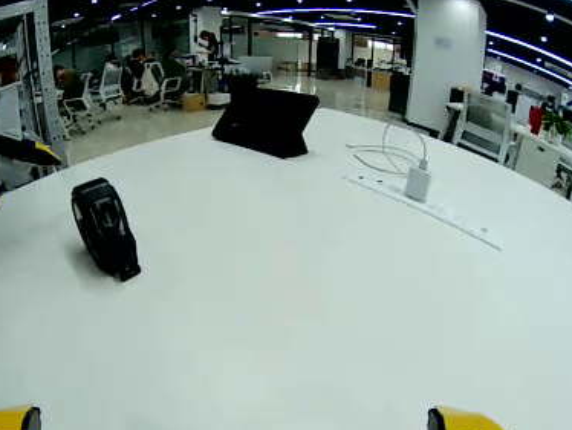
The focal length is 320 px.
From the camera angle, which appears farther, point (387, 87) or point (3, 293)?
point (387, 87)

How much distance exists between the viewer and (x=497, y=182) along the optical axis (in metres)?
0.689

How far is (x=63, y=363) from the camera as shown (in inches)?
7.56

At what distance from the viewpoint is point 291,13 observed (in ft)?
19.958

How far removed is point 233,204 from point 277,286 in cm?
17.8

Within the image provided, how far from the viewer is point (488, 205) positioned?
545 mm

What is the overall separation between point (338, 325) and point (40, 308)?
28.4cm

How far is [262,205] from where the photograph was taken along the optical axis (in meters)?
0.447

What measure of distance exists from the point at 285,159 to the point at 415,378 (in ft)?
1.567

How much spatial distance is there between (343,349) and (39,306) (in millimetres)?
289

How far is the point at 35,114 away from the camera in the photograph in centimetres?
120.6

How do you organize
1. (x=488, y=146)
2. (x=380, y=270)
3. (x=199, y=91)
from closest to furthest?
(x=380, y=270) < (x=488, y=146) < (x=199, y=91)

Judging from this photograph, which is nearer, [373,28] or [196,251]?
[196,251]

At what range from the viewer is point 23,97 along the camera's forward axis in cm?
113.1

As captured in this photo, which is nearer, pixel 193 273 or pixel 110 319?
pixel 110 319

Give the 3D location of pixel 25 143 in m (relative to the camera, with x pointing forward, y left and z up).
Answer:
(0.321, 0.334, 0.111)

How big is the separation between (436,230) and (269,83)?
217.88 inches

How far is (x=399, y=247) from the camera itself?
1.261ft

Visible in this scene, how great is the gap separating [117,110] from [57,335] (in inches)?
202.33

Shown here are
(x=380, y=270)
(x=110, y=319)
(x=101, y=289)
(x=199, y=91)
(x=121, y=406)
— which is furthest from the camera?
(x=199, y=91)

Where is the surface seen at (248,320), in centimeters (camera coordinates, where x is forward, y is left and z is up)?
(26.1, 3.0, -8.8)

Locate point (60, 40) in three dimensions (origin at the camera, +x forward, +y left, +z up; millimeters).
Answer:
(4599, 4133, 3706)

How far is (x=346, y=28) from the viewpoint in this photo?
607.4cm
